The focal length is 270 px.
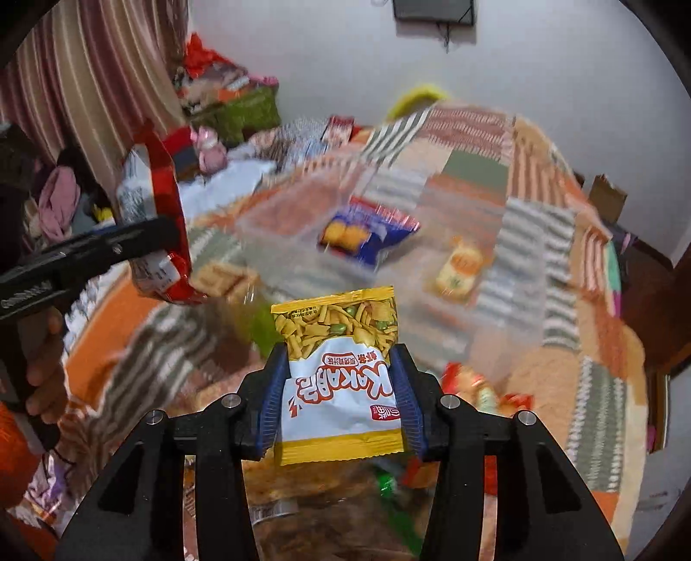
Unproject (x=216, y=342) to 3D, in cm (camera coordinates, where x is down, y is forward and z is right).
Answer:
(5.3, 23.2, -11.6)

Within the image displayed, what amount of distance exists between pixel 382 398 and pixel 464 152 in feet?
1.529

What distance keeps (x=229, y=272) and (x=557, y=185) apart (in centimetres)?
53.7

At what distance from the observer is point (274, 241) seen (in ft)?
0.742

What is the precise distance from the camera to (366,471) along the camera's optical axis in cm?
13.7

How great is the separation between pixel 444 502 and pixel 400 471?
0.116 meters

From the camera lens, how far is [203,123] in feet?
4.204

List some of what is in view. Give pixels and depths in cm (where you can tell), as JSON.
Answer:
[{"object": "red packet", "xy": [474, 380], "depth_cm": 14.9}, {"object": "green cup", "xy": [259, 323], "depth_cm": 20.5}, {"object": "patchwork quilt", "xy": [474, 143], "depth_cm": 40.8}, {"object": "small yellow packet", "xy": [460, 267], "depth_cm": 23.4}, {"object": "blue snack bag", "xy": [367, 233], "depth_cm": 24.8}, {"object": "clear plastic bin", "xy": [302, 206]}]

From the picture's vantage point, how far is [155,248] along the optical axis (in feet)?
0.383

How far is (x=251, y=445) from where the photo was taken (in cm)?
6.4

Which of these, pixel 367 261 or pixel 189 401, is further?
pixel 367 261

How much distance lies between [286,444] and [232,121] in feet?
5.339

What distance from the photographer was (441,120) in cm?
46.5

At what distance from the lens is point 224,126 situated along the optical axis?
1268mm

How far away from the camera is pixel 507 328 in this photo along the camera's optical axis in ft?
0.693

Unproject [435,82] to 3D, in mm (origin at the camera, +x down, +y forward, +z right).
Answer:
(-1085, 1035, 515)

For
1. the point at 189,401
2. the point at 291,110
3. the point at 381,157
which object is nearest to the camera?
the point at 189,401

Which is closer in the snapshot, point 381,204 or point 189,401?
point 189,401
